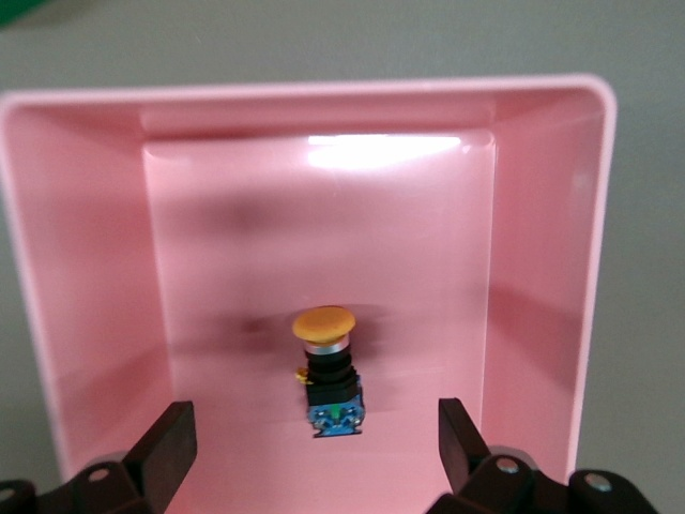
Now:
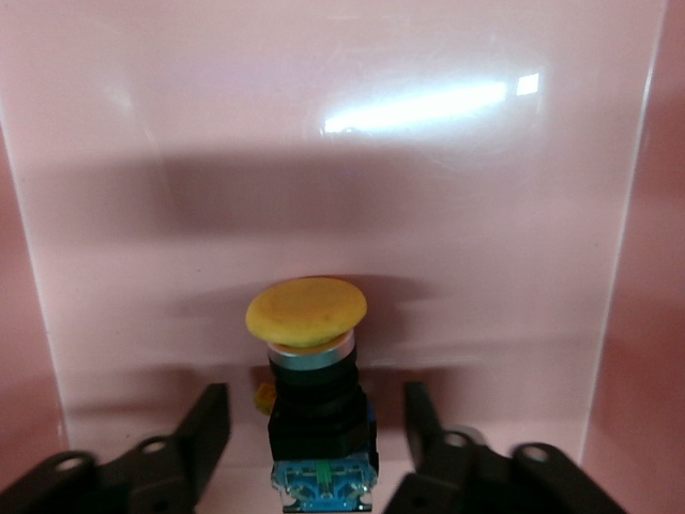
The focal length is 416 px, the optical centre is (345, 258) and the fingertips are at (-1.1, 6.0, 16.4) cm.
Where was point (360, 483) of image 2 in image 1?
[355, 417]
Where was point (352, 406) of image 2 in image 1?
[349, 374]
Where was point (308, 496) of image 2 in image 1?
[327, 426]
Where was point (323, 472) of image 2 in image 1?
[335, 412]
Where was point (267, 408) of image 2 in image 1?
[304, 378]
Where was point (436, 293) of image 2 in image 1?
[392, 313]
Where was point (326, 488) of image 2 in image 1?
[337, 421]
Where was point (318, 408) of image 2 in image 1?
[331, 375]
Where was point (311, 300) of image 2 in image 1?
[327, 318]
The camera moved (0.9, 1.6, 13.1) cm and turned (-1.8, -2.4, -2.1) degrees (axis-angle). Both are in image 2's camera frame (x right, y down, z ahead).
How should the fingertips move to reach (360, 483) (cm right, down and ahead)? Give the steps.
Same point in image 1: (355, 417)
Lens distortion: small
Without the rotation = (355, 417) rotated by (1.8, 2.4, 2.1) degrees = (367, 403)
Parallax in y = 403 - 483 = -80 px
Pixels from centre = 403 - 258 = 145 px
Depth = (focal length × move down - pixels from centre × move ahead) / parallax = (416 × 1.6 - 145 × 13.1) / (-80) = (665.6 - 1899.5) / (-80) = -1233.9 / (-80) = 15.4 cm
Right of the camera = (x - centre x) × depth / focal length = (360 - 345) × 15.4 / 416 = 0.6 cm
Down from the camera = (y - centre y) × depth / focal length = (483 - 258) × 15.4 / 416 = 8.3 cm
From the fingertips = (right, down, depth) - fingertips = (0.6, 8.3, 15.4) - (-1.1, 6.0, 16.4) = (1.7, 2.3, -1.0) cm
Is that point where the fingertips would close? no
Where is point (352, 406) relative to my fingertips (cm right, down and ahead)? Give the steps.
Same point in image 1: (349, 374)
Lens distortion: small
Without the rotation = (349, 374) rotated by (1.8, 2.4, 2.1) degrees = (362, 361)
Parallax in y = 361 - 406 = -45 px
Pixels from centre = 361 - 258 = 103 px
Depth = (focal length × move down - pixels from centre × move ahead) / parallax = (416 × 1.6 - 103 × 13.1) / (-45) = (665.6 - 1349.3) / (-45) = -683.7 / (-45) = 15.2 cm
Right of the camera = (x - centre x) × depth / focal length = (352 - 345) × 15.2 / 416 = 0.3 cm
Down from the camera = (y - centre y) × depth / focal length = (406 - 258) × 15.2 / 416 = 5.4 cm
From the fingertips = (right, down, depth) - fingertips = (0.3, 5.4, 15.2) - (-1.1, 6.0, 16.4) = (1.4, -0.6, -1.2) cm
Is that point where the fingertips would close? yes
